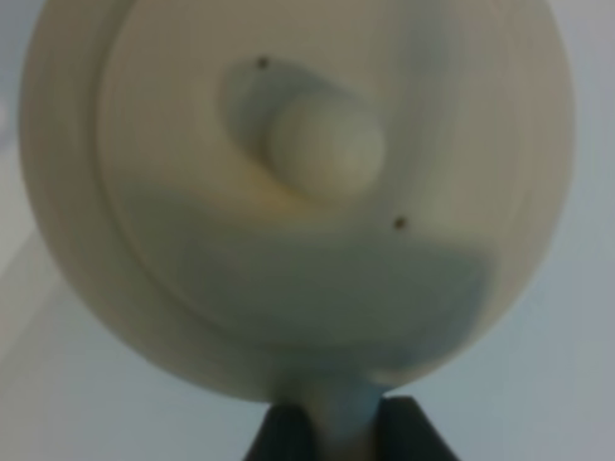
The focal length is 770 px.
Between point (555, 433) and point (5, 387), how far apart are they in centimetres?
23.2

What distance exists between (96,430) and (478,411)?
161mm

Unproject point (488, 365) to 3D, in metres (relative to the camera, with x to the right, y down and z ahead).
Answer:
(0.076, 0.057, 0.323)

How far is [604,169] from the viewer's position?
0.958 feet

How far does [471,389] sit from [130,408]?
14.3 centimetres

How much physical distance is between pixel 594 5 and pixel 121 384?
0.233 m

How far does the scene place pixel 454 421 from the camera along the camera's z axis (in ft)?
1.085

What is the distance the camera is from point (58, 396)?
12.73 inches

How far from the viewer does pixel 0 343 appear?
31.9cm

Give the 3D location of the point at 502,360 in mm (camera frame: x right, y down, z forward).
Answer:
(81, 54, 320)

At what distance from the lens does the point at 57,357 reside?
0.319m

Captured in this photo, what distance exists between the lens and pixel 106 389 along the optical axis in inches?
12.57

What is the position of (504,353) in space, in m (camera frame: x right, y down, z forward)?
(0.082, 0.051, 0.319)

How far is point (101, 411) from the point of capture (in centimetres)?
32.1

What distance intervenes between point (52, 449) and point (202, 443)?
0.211 ft

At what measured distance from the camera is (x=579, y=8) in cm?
27.7

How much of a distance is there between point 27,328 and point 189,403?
73 millimetres

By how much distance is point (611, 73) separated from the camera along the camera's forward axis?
282mm
